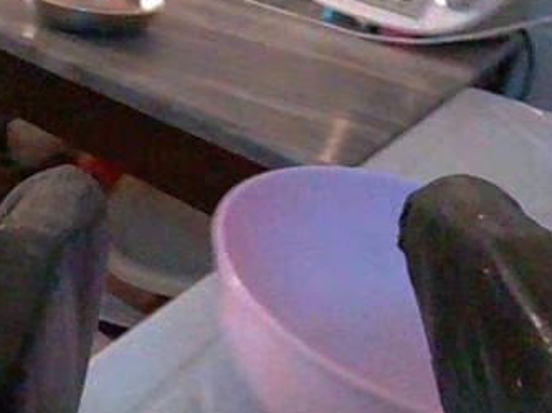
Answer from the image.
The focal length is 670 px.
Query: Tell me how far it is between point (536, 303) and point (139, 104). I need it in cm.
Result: 41.9
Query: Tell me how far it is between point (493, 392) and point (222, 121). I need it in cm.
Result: 37.5
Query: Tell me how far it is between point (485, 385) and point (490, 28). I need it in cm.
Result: 69.8
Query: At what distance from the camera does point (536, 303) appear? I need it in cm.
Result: 7.0
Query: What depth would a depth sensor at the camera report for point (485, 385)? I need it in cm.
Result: 8.0
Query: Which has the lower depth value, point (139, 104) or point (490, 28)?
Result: point (139, 104)
